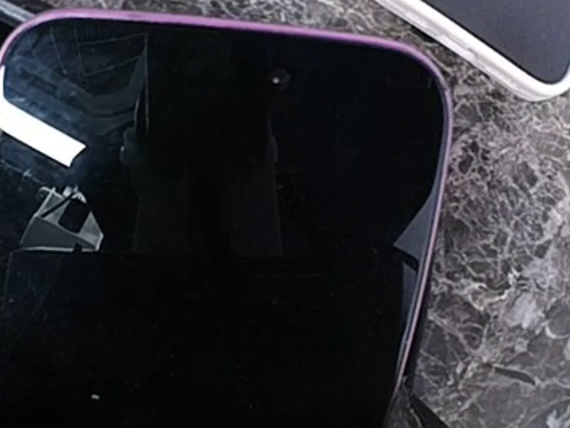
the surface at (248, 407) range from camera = 9.4 cm
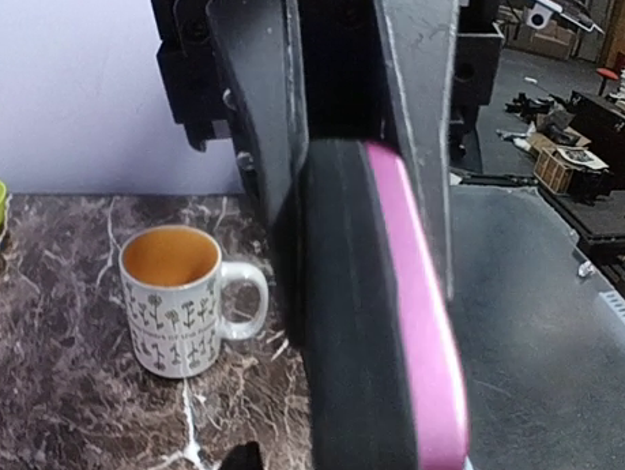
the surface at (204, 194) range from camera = 76.5 cm
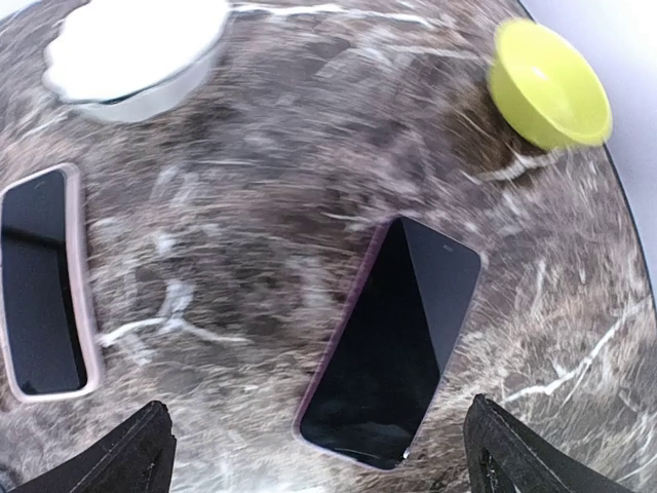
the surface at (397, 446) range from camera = 18.2 cm
